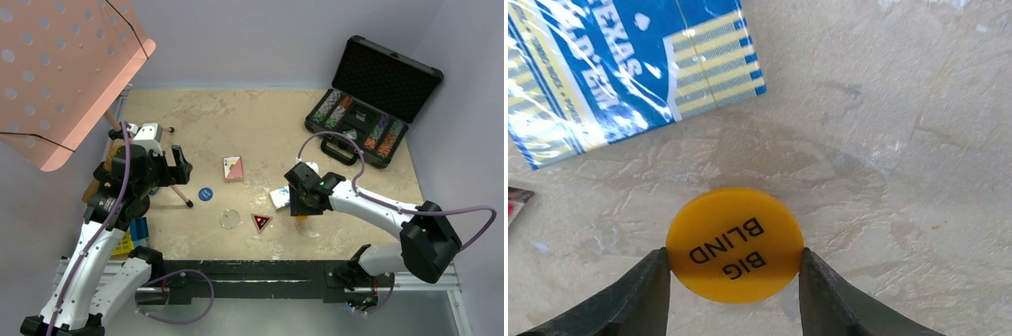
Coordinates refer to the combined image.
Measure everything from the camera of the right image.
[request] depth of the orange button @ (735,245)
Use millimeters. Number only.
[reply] 141
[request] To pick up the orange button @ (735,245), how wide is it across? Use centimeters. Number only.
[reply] 5
